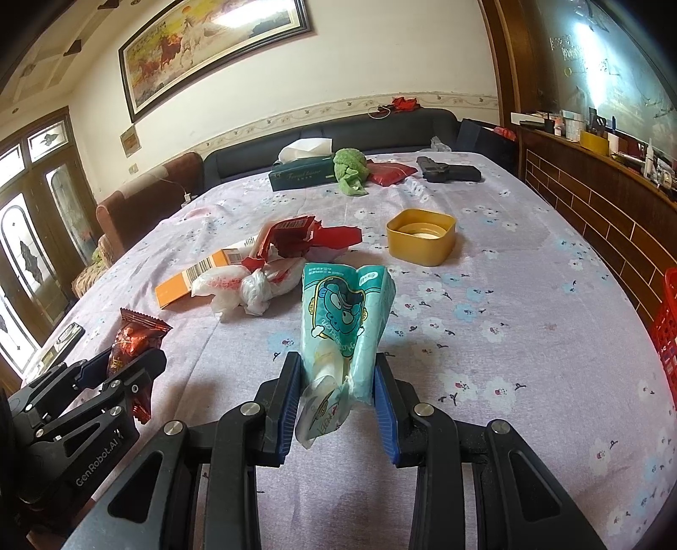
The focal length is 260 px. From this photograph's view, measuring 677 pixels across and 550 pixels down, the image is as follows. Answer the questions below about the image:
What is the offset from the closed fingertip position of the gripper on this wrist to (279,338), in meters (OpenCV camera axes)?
(-0.045, 0.001, 0.076)

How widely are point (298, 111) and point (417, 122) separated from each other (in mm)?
833

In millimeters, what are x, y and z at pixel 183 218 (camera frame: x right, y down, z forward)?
(-386, -189, 570)

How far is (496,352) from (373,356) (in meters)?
0.11

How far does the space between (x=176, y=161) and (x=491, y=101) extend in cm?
234.0

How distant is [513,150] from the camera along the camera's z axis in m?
0.94

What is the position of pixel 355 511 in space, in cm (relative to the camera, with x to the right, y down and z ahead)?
(1.1, 11.2, 9.8)

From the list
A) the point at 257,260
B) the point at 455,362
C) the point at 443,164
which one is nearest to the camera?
the point at 455,362

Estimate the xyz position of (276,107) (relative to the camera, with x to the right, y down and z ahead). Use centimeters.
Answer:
(-41.3, -132.9, 149.4)

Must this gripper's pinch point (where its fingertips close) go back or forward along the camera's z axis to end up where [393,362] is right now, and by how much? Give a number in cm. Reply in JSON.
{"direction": "forward", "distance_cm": 3.9}

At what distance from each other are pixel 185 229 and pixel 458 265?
0.54 metres

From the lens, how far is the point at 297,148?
0.52 m

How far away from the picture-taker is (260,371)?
182mm

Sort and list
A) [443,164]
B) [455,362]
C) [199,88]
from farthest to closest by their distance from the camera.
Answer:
[199,88]
[443,164]
[455,362]

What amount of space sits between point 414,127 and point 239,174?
3.925 ft

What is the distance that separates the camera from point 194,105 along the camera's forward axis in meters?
1.50

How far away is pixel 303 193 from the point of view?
0.47 meters

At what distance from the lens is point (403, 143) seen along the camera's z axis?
1.29 meters

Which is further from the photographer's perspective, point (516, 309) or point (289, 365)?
point (516, 309)

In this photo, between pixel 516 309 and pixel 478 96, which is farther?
pixel 478 96

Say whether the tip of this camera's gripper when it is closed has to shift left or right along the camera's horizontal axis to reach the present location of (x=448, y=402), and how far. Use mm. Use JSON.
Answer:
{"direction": "right", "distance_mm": 68}

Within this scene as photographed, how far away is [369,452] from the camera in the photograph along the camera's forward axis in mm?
124

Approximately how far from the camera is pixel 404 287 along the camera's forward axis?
225 millimetres

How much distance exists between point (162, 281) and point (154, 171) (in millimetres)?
1715

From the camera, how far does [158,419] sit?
0.15 m

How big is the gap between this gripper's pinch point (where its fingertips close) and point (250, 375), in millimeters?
85
